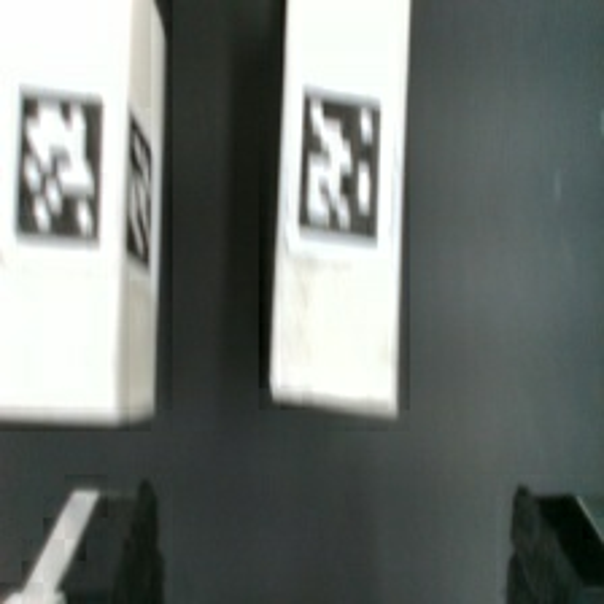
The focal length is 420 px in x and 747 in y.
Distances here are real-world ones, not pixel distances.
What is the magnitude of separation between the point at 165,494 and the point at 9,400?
0.044 m

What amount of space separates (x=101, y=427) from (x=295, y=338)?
2.56 inches

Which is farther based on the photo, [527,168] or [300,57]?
[527,168]

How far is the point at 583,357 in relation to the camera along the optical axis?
138 millimetres

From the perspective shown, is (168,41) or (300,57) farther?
(168,41)

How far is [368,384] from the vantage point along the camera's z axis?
0.103 m

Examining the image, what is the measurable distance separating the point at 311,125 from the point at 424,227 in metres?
0.050

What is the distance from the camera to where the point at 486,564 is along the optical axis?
0.133m

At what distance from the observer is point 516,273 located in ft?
0.455

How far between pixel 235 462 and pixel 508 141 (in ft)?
0.345

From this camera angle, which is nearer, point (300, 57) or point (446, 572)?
point (300, 57)

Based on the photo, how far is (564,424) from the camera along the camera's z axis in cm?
13.7

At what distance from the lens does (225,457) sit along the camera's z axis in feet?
0.423

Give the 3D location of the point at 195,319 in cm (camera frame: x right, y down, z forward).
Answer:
(-3.4, 0.4, 13.1)

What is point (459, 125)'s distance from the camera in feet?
0.458

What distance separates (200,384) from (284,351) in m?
0.039

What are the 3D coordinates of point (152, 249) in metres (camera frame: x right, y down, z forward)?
(-0.045, -0.008, 0.125)

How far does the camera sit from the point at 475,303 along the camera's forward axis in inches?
5.40

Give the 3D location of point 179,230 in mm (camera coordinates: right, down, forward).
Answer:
(-39, -12, 132)

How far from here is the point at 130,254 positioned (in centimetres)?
10.9

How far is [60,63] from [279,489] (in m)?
0.086
